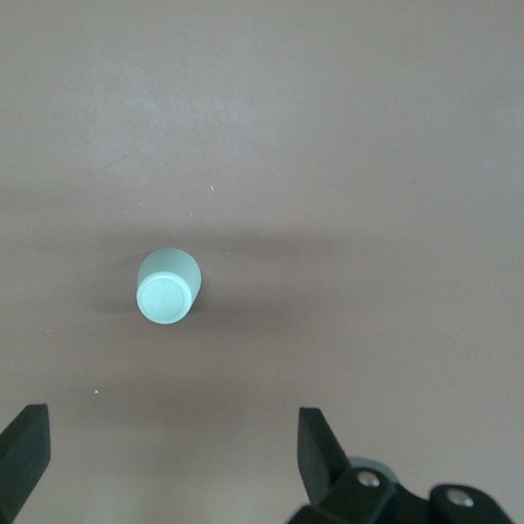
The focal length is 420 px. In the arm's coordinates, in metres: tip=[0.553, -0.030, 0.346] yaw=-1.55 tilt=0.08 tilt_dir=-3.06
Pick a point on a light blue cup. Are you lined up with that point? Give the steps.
Light blue cup: at (170, 273)
Where the gripper would land: (192, 258)
Offset right in the picture: about -0.021 m
Offset up in the picture: about -0.003 m
Picture right, in the arm's axes = (cos(yaw), sin(yaw)) = (cos(-1.55), sin(-1.55)) = (0.021, -1.000)
Picture up, in the arm's axes = (-sin(yaw), cos(yaw)) = (1.000, 0.021)
Move = offset right * picture right + offset up * picture up = -0.021 * (0.021, -1.000) + (-0.003) * (1.000, 0.021) = (-0.003, 0.021) m
New position = tip + move = (0.553, -0.030) + (-0.003, 0.021) = (0.550, -0.009) m
Length of the move = sqrt((-0.003)^2 + 0.021^2) = 0.021 m
Lined up (within 0.02 m)? 0.021 >= 0.02, so no
